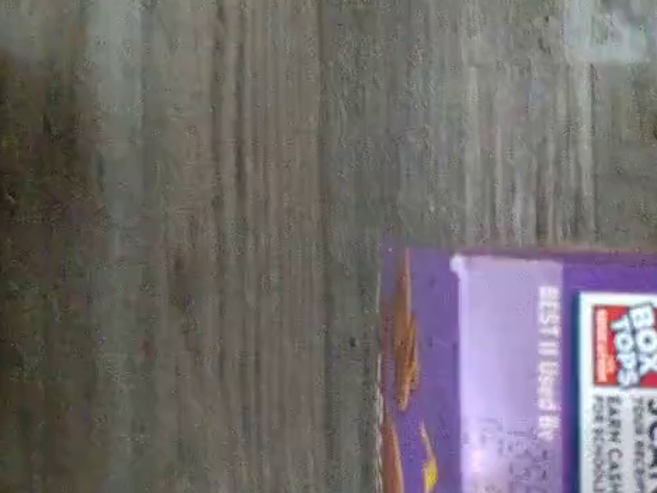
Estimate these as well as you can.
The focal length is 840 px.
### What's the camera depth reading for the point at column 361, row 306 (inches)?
~19.1 inches.

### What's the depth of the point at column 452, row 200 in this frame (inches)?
~19.1 inches.

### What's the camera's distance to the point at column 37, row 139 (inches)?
~19.3 inches.

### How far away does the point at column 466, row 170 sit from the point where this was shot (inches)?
~19.1 inches.

